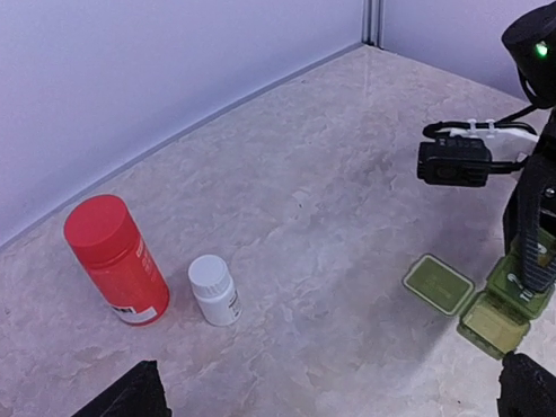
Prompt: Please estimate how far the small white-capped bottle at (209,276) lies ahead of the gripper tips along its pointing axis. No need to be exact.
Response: Approximately 16cm

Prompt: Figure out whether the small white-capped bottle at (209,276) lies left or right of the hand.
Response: Left

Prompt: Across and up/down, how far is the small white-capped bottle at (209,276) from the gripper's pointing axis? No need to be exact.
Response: 9cm to the left, then 9cm down

